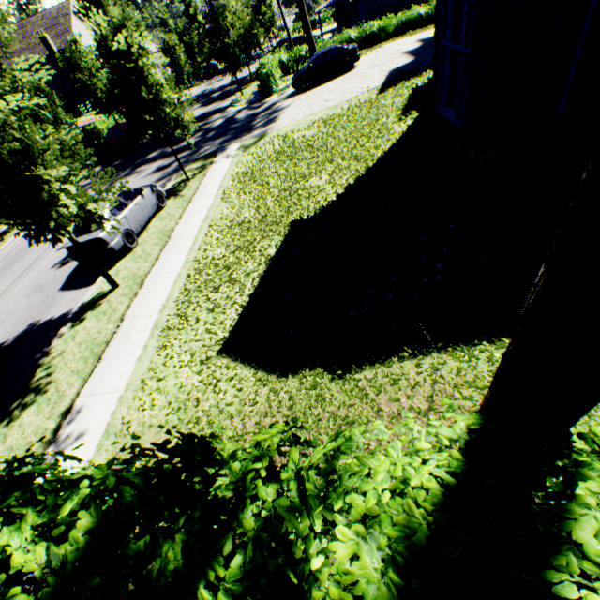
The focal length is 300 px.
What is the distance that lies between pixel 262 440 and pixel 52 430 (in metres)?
6.58

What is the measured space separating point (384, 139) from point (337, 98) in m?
7.84

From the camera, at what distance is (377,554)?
1511 millimetres

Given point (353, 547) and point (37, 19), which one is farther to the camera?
point (37, 19)

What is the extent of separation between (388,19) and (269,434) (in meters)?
40.9

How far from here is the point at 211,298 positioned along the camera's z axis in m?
8.04

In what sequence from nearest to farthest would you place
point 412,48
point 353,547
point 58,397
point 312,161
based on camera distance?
point 353,547, point 58,397, point 312,161, point 412,48

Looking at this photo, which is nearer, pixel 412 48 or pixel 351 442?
pixel 351 442

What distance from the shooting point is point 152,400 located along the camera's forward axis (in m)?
6.12

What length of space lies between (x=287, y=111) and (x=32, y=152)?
1632 centimetres

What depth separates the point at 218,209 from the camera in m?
11.9

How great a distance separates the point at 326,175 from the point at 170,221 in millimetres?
6468

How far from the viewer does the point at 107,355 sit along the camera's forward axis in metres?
7.40

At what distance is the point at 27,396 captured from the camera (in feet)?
23.4

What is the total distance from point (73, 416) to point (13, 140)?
580cm

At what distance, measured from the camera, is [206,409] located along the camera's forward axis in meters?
5.69

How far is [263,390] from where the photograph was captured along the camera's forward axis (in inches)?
217

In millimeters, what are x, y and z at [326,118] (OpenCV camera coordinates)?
(1358, -9217, 15242)

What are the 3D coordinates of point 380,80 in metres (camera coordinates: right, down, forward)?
(4.34, -11.91, 16.25)

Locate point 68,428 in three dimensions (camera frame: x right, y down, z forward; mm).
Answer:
(-4721, 2634, 6129)

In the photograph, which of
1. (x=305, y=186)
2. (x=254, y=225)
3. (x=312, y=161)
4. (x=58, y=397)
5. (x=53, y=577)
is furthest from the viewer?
(x=312, y=161)

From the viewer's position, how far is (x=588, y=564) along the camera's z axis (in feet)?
4.06

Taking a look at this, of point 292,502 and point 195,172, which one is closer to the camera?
point 292,502
